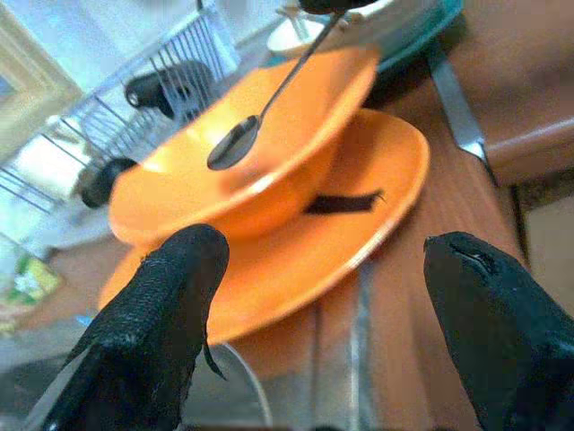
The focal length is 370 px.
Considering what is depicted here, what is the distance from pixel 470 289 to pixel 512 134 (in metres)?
0.158

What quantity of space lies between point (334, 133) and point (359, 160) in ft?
0.224

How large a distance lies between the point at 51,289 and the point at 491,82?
0.438m

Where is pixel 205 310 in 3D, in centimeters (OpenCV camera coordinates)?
(-2.0, 2.2, 8.7)

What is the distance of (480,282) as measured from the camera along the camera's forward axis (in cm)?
7.1

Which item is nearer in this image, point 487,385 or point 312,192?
point 487,385

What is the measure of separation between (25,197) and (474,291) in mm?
566

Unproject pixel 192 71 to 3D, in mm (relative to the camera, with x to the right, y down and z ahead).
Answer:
(-136, -202, 504)

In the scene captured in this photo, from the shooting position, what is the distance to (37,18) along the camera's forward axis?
61.9cm

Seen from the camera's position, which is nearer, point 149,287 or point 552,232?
point 149,287

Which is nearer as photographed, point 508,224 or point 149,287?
point 149,287

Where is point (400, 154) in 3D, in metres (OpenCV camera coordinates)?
(0.061, -0.034, 0.199)

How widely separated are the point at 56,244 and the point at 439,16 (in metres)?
0.455

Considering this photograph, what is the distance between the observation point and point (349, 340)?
0.155m

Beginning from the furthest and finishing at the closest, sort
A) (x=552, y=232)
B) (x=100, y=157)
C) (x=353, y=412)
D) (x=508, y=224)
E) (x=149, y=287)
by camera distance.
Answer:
(x=100, y=157), (x=552, y=232), (x=508, y=224), (x=353, y=412), (x=149, y=287)

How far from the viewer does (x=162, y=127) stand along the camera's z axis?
0.492 m

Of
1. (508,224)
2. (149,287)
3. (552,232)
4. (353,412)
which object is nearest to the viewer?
(149,287)

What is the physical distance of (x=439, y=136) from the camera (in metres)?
0.221

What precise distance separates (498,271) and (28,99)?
2.345 ft

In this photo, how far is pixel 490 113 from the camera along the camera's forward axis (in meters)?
0.213

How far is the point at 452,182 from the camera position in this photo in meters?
0.191

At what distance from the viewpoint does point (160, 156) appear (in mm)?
285

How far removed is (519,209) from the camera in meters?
0.242
